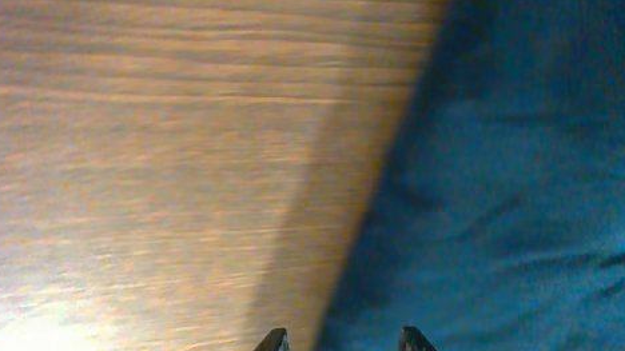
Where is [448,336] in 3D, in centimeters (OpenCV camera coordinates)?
(6.4, 7.6, 19.6)

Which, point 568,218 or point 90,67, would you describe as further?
point 568,218

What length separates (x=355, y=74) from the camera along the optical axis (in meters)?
0.179

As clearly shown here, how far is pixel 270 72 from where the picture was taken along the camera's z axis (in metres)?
0.175

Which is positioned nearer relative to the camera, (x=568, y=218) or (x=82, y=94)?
(x=82, y=94)

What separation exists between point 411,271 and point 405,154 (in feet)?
0.171

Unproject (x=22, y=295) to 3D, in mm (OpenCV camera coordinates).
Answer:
(-117, 49, 182)

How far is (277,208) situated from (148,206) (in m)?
0.051

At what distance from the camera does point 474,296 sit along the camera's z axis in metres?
0.193

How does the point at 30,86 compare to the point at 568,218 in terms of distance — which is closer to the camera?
the point at 30,86

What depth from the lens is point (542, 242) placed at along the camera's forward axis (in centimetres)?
19.1

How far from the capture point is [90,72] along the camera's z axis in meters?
0.168

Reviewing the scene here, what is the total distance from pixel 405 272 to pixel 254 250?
0.067 meters

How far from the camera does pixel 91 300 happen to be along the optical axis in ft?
0.608

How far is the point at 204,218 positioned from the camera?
183mm

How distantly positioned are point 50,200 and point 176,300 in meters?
0.063

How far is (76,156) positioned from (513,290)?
195mm

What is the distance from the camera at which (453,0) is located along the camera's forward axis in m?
0.177

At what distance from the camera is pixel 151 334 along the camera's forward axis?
19.1cm

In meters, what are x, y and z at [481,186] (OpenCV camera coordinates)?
(0.074, 0.005, 0.183)

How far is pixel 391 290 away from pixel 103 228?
12.3cm
